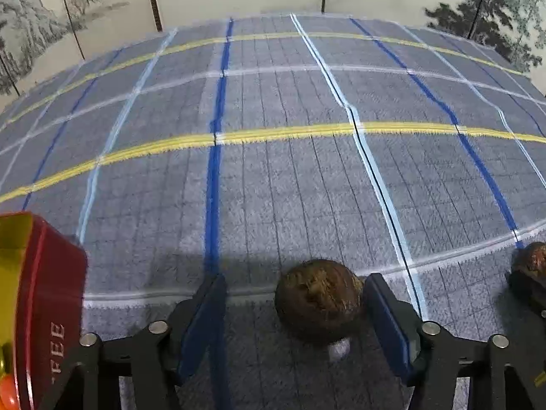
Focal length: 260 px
Would the brown fruit go between two walls 18 millimeters apart? Reply YES or NO. Answer: NO.
camera to the brown fruit distance pls Answer: ~96 millimeters.
The checked tabletop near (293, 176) is how far from the camera? Answer: ~159 millimeters.
Using depth, how far is the brown fruit near (317, 304) from the checked tabletop? Answer: ~86 millimeters.
